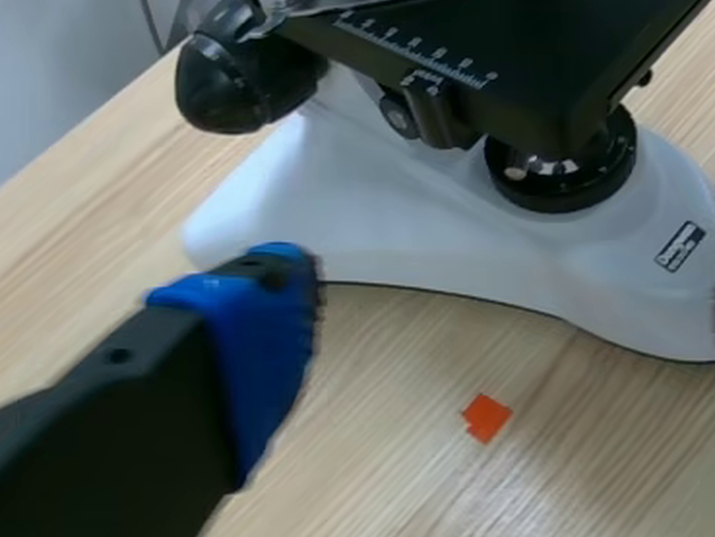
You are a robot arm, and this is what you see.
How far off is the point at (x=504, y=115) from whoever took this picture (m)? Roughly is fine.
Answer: 0.20 m
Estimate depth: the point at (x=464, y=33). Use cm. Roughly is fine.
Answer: 22 cm
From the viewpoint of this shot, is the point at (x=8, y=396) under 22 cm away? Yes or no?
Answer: no
